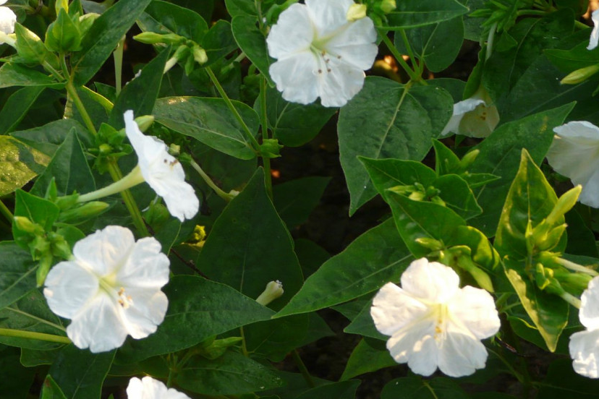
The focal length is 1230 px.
Estimate how far from the lens the flower petal near [104, 249] is.
Answer:
Roughly 0.269 metres.
